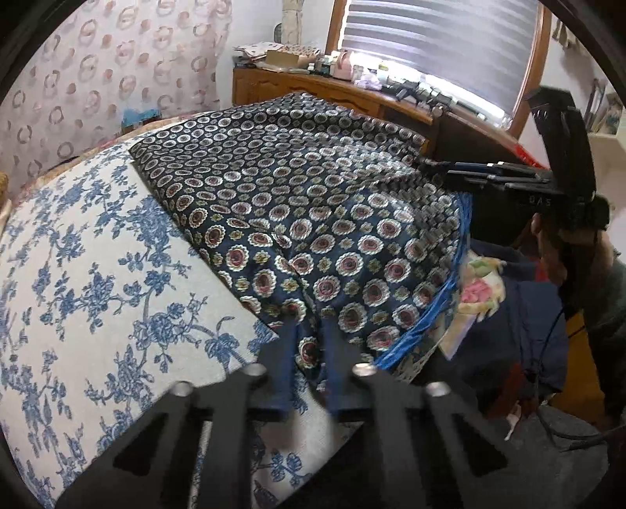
[request] Depth estimate for the bright blue hem @ x=428, y=321, please. Tell me briefly.
[reply] Roughly 11.9 cm from the viewpoint.
[request] What's farther from the viewpoint: the point at x=347, y=284 or the point at x=155, y=96? Answer in a sentence.
[reply] The point at x=155, y=96 is further.
[request] Guess how far the point at x=140, y=321 is from the lens. Answer in a sentence.
[reply] It's roughly 11.7 cm from the lens.
